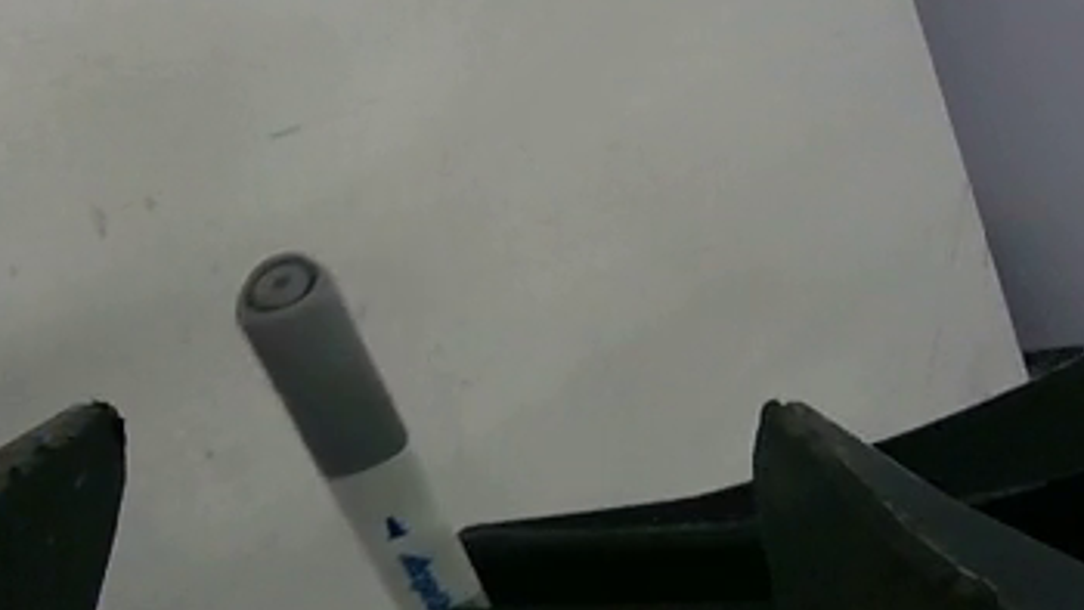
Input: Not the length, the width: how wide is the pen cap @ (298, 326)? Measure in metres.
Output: Approximately 0.011 m.
